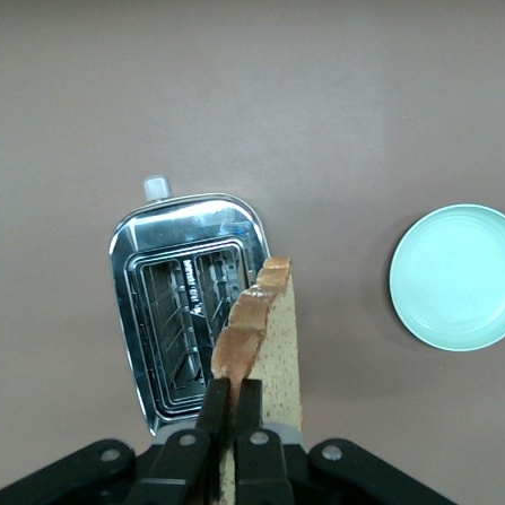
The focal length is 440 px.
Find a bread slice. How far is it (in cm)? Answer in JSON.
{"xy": [255, 347], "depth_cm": 16.0}
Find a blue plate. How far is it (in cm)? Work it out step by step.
Pixel: (464, 262)
Edges: (463, 205), (463, 350)
Apparent span = 350 - 205 = 145 px
True span ≈ 19.8 cm
Depth = focal length · true span / apparent span = 440 · 19.8 / 145 = 60.1 cm
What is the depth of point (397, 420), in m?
0.618
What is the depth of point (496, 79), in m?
0.583
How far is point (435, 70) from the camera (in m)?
0.582
